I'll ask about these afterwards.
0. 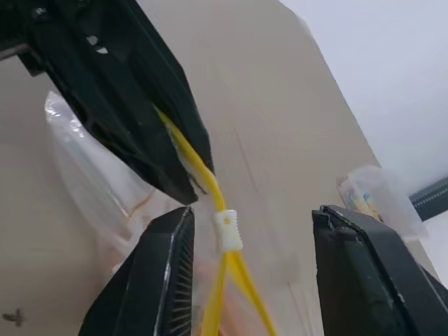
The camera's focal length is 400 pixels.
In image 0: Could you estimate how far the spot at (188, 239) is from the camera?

0.088 m.

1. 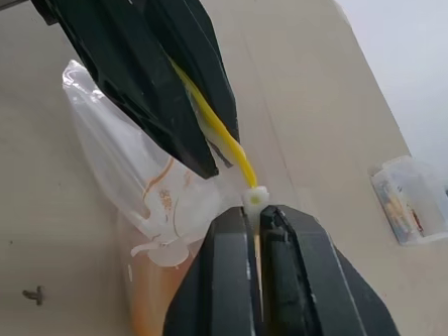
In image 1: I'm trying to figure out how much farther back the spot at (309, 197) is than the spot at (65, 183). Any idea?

0.165 m.

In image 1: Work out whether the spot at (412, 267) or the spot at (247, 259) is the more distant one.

The spot at (412, 267).

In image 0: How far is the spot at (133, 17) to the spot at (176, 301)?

0.096 m.

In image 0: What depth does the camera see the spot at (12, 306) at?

0.155 m.

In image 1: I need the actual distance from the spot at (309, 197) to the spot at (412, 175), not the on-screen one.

0.200 m.

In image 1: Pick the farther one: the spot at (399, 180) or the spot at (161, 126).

The spot at (399, 180).

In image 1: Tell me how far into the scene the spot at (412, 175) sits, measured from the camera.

0.469 m.

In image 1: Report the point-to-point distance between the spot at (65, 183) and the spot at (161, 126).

0.081 m.

